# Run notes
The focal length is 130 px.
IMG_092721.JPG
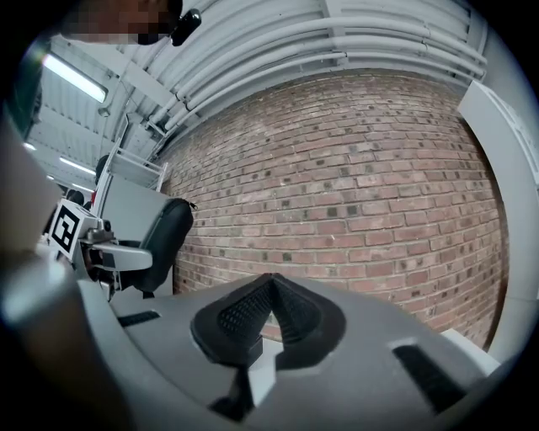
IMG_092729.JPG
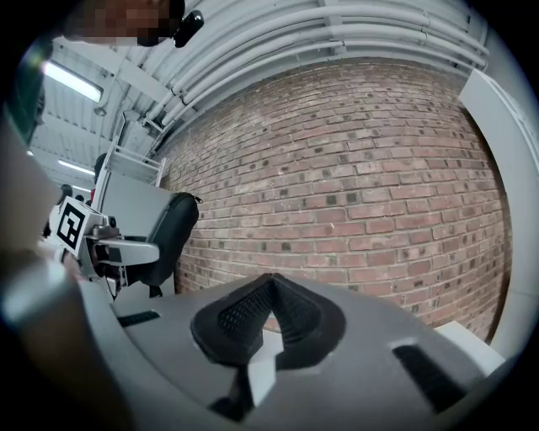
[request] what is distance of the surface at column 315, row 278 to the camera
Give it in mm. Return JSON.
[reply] {"result_mm": 448}
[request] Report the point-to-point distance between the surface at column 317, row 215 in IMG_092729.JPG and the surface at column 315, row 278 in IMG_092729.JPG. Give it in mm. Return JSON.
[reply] {"result_mm": 254}
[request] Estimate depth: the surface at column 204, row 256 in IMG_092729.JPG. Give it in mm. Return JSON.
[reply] {"result_mm": 704}
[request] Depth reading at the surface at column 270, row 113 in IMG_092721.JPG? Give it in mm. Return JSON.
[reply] {"result_mm": 778}
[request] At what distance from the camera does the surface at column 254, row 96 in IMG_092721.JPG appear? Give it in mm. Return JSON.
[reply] {"result_mm": 951}
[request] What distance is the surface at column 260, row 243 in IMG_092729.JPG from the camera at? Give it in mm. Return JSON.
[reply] {"result_mm": 570}
